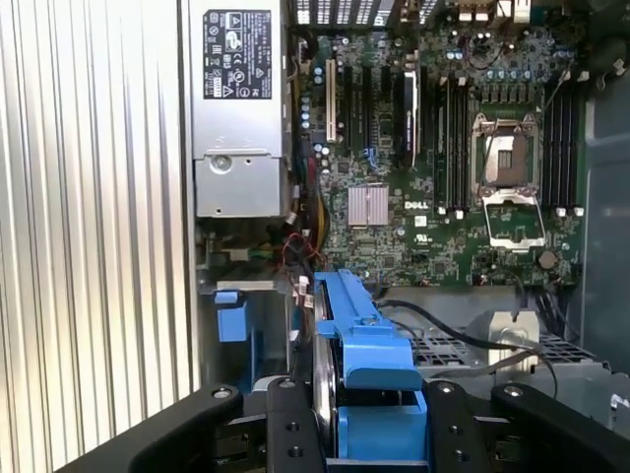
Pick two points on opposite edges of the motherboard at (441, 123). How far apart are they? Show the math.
Physical span ≈ 29.2 cm
Edges: (441, 23), (441, 285)
Span in the image = 285 - 23 = 262 px
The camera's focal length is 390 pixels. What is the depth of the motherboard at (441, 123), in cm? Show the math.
Depth = focal length · physical span / span in the image = 390 · 29.2 / 262 = 43.5 cm
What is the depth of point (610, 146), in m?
0.40
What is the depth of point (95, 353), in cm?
46.9
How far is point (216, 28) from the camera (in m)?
0.28
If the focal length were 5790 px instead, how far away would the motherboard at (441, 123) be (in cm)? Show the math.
Depth = focal length · physical span / span in the image = 5790 · 29.2 / 262 = 645.3 cm
